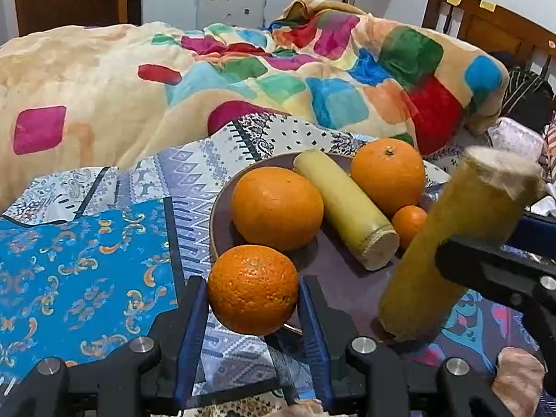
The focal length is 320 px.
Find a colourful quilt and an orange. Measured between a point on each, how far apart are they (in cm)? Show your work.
Colourful quilt: at (65, 98), depth ≈ 42.8 cm
Orange: at (252, 282), depth ≈ 10.9 cm
Difference across the image ≈ 36.3 cm
Depth difference = 42.8 - 10.9 = 31.9 cm
Total distance = √(difference across the image² + depth difference²) = √(36.3² + 31.9²) = 48.3 cm
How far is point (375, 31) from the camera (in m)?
0.666
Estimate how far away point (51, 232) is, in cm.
22.0
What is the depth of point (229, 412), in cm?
14.3
